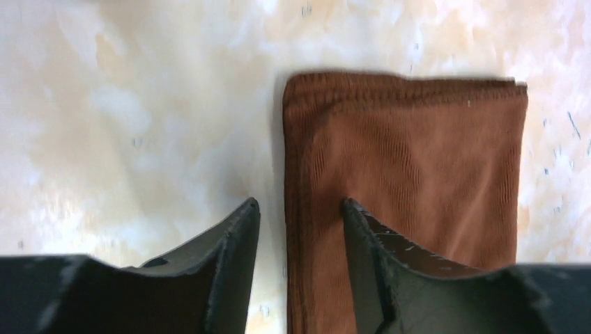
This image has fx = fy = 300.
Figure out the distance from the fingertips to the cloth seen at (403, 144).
roughly 6.4cm
